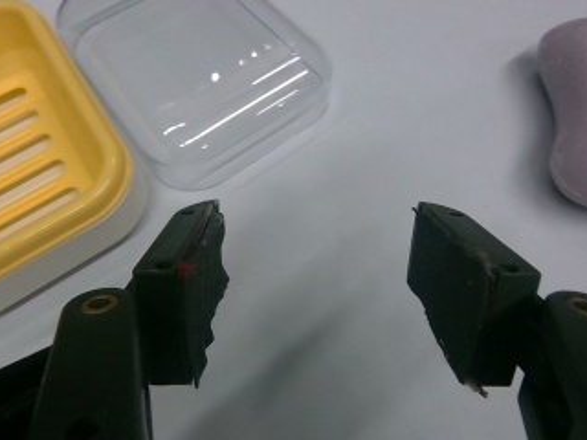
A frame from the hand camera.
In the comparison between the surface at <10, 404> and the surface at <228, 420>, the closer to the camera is the surface at <10, 404>.
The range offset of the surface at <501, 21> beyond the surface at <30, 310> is 6.3 cm.
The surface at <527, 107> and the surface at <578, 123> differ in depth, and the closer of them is the surface at <578, 123>.
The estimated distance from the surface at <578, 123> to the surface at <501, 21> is 9.1 cm.
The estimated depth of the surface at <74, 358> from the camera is 5.6 cm.
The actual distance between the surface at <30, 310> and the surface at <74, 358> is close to 12.1 cm.
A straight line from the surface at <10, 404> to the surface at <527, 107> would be 21.7 cm long.
